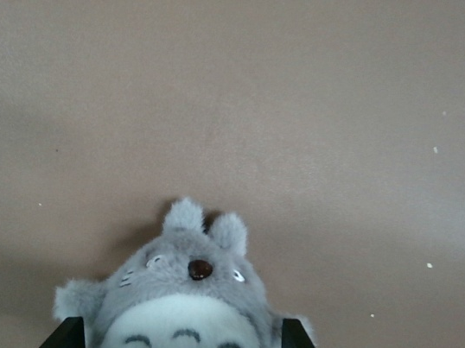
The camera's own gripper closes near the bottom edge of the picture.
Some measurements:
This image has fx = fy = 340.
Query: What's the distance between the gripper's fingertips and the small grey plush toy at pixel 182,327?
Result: Roughly 3.4 cm.
